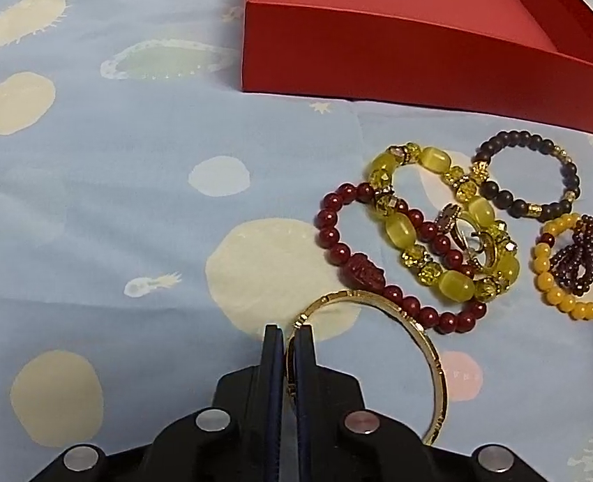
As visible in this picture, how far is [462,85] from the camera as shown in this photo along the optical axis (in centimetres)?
19.0

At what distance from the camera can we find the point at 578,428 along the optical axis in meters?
0.131

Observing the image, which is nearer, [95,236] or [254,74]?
[95,236]

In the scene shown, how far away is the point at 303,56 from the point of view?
174 millimetres

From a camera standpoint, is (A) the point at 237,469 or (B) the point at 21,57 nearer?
(A) the point at 237,469

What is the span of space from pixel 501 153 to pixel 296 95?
0.350ft

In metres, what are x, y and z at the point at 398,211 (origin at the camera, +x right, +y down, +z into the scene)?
(0.040, -0.011, 0.166)

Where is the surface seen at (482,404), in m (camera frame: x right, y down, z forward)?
(0.066, 0.058, 0.134)

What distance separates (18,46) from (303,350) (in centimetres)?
24.0

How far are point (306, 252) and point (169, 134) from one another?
0.260 feet

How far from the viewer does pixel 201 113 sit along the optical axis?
0.601 feet

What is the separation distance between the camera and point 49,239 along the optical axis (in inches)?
5.68

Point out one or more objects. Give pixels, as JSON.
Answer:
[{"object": "dark red bead bracelet", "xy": [357, 260]}, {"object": "thin gold bangle", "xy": [434, 365]}]

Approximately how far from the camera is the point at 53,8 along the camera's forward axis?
0.219 m

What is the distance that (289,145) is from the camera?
0.589 feet

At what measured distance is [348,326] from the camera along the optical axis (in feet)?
0.471

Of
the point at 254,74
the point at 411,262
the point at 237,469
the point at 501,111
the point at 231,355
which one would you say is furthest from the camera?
the point at 501,111

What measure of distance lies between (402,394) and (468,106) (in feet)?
0.488
